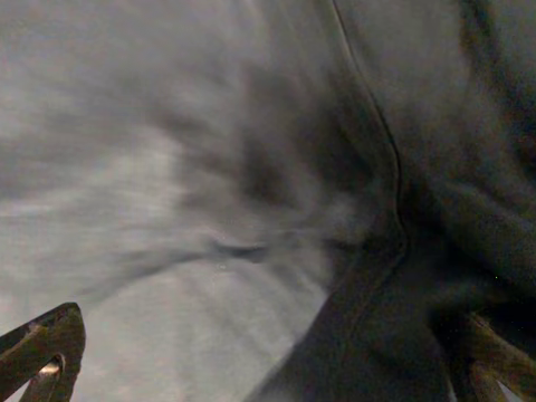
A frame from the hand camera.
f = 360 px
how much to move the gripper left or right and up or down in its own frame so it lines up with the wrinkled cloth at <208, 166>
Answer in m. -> 0.020 m to the left, then 0.022 m up
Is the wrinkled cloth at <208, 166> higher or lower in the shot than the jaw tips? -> higher
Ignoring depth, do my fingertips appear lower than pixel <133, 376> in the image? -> no
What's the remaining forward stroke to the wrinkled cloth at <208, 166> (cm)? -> approx. 6.7 cm
